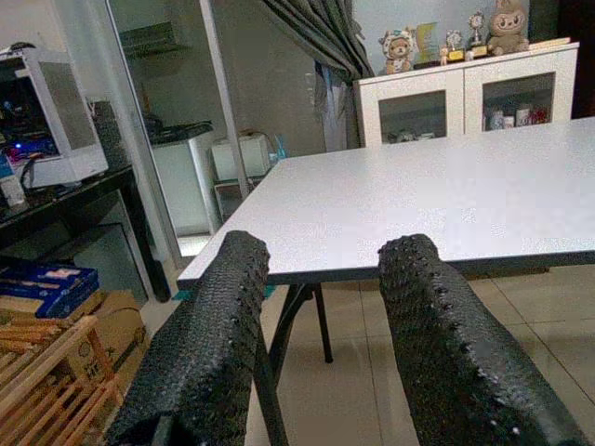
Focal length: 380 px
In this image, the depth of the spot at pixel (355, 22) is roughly 139.6 cm.
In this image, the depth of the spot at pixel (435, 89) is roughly 120.5 cm.
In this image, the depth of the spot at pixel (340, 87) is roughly 151.4 cm.
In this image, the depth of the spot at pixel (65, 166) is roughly 114.3 cm.
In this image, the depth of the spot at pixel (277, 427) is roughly 61.5 cm.
